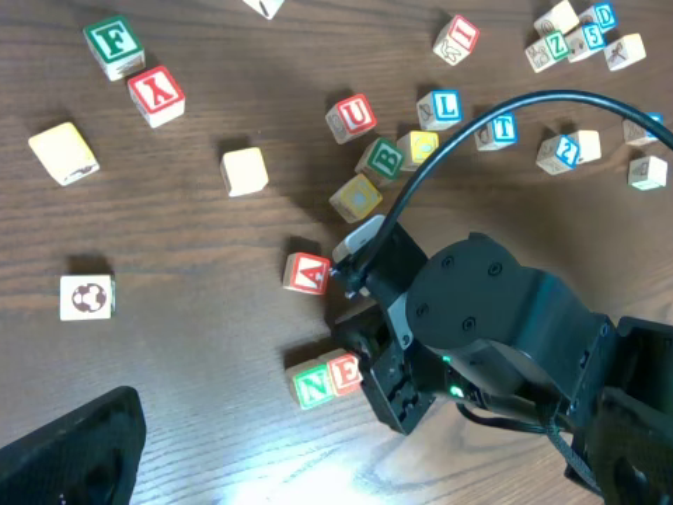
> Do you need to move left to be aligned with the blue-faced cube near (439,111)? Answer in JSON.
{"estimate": false}
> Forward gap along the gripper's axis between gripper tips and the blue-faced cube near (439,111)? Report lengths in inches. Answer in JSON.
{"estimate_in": 15.0}
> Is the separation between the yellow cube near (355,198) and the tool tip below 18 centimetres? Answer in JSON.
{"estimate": false}
